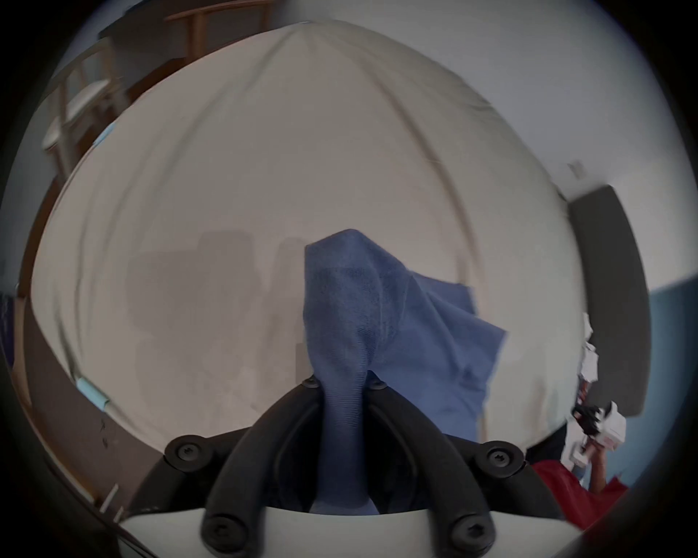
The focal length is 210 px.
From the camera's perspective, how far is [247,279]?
0.169 metres

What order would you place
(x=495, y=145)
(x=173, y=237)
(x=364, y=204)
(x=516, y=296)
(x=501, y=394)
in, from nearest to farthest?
(x=173, y=237) < (x=364, y=204) < (x=501, y=394) < (x=516, y=296) < (x=495, y=145)

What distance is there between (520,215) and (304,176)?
537mm

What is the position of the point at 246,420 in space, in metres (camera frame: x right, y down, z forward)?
(-0.092, 0.125, 0.142)

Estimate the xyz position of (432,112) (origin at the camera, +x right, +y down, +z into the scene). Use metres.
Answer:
(0.200, -0.407, 0.367)

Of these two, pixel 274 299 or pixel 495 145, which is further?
pixel 495 145

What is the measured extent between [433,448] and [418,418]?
0.017 meters

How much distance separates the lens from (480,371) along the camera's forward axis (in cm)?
22.2

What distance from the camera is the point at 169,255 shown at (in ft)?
0.479

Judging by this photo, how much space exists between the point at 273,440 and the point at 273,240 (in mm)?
167

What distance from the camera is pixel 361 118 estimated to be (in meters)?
0.267

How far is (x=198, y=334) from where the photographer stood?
144mm

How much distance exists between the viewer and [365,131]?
10.27 inches

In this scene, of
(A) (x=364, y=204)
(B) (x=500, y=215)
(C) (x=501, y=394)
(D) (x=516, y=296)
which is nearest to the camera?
(A) (x=364, y=204)

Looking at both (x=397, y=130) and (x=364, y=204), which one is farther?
(x=397, y=130)

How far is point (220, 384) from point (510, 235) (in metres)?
0.533

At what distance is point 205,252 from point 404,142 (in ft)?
1.061

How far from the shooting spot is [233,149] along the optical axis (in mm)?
186

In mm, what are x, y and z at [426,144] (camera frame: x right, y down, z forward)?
(142, -248, 310)

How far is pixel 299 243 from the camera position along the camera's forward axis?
0.628ft

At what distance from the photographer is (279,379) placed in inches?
6.34

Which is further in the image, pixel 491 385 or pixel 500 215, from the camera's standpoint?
pixel 500 215

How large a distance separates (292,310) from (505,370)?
1.147 ft
